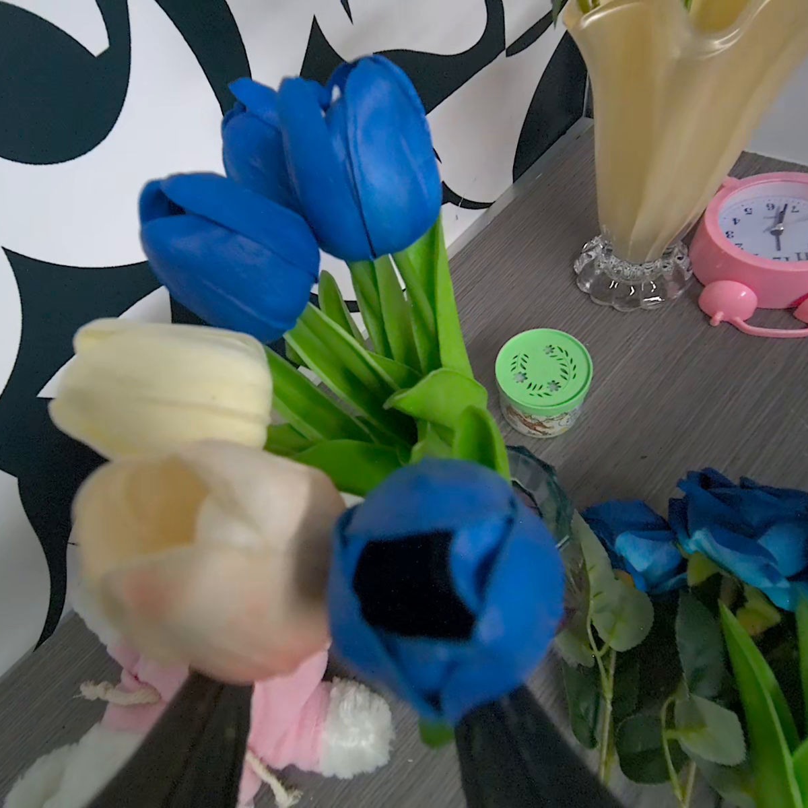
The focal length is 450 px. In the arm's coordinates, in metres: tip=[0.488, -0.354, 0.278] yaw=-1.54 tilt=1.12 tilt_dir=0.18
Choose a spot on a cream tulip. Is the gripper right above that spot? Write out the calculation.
Cream tulip: at (198, 365)
Where the gripper would land: (344, 644)
Offset right in the image ≈ -0.019 m
Offset up in the image ≈ 0.043 m
Image right, in the arm's axes = (cos(yaw), sin(yaw)) = (cos(-1.54), sin(-1.54)) = (0.031, -1.000)
Image up, in the arm's axes = (-sin(yaw), cos(yaw)) = (1.000, 0.031)
Move = offset right × image right + offset up × image up = -0.019 × (0.031, -1.000) + 0.043 × (1.000, 0.031) = (0.042, 0.020) m
New position = tip + move = (0.488, -0.354) + (0.042, 0.020) = (0.530, -0.334) m
Length of the move = √(0.042² + 0.020²) = 0.047 m
Lined up (within 0.02 m)? 0.047 ≥ 0.02, so no
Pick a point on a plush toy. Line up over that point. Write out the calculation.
Plush toy: at (320, 725)
Where the gripper would land: (344, 644)
Offset right in the image ≈ -0.080 m
Offset up in the image ≈ -0.009 m
Image right, in the arm's axes = (cos(yaw), sin(yaw)) = (cos(-1.54), sin(-1.54)) = (0.031, -1.000)
Image up, in the arm's axes = (-sin(yaw), cos(yaw)) = (1.000, 0.031)
Move = offset right × image right + offset up × image up = -0.080 × (0.031, -1.000) + (-0.009) × (1.000, 0.031) = (-0.011, 0.080) m
New position = tip + move = (0.488, -0.354) + (-0.011, 0.080) = (0.477, -0.274) m
Length of the move = √((-0.011)² + 0.080²) = 0.081 m
Lined up already (within 0.02 m)? 0.081 ≥ 0.02, so no
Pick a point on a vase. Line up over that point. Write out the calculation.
Vase: at (688, 74)
Where the gripper would land: (344, 644)
Offset right in the image ≈ 0.176 m
Offset up in the image ≈ 0.250 m
Image right, in the arm's axes = (cos(yaw), sin(yaw)) = (cos(-1.54), sin(-1.54)) = (0.031, -1.000)
Image up, in the arm's axes = (-sin(yaw), cos(yaw)) = (1.000, 0.031)
Move = offset right × image right + offset up × image up = 0.176 × (0.031, -1.000) + 0.250 × (1.000, 0.031) = (0.255, -0.168) m
New position = tip + move = (0.488, -0.354) + (0.255, -0.168) = (0.743, -0.522) m
Length of the move = √(0.255² + (-0.168)²) = 0.305 m
Lined up already (within 0.02 m)? 0.305 ≥ 0.02, so no
